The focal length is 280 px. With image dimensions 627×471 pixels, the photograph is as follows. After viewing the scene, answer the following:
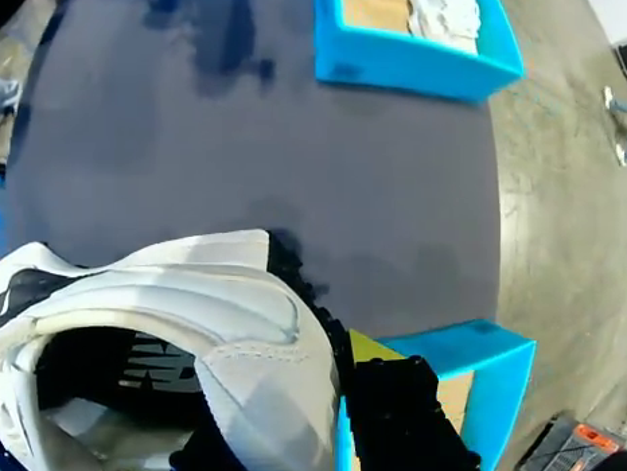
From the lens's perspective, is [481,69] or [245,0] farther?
[245,0]

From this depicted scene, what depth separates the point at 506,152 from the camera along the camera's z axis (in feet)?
4.346

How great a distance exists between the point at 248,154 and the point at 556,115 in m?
2.335

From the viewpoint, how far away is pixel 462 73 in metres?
0.317

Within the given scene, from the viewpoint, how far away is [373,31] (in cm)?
25.1

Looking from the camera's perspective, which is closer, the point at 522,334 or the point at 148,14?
the point at 148,14

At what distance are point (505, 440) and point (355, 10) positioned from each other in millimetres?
813

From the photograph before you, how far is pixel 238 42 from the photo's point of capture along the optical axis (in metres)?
0.363

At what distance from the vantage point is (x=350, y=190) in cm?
39.9

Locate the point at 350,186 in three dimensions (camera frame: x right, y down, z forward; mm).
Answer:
(53, -70, 398)

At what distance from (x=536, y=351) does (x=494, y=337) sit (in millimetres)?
1841

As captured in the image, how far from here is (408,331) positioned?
423mm

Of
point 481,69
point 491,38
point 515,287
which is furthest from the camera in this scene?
point 515,287

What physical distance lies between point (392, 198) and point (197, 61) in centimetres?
37.5

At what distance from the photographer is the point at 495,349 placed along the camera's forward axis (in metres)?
0.318

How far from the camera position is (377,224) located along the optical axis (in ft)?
1.334

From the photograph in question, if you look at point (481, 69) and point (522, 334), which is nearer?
point (481, 69)

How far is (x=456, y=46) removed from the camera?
0.335 m

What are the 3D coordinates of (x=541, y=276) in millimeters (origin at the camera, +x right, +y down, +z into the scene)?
(1493, 286, 1409)

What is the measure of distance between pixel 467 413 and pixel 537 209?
1.543 m

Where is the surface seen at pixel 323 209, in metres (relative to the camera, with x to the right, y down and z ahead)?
(0.014, -0.037, 0.395)

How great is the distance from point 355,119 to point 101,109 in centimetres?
42.0

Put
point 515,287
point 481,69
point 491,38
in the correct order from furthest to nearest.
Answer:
point 515,287, point 491,38, point 481,69
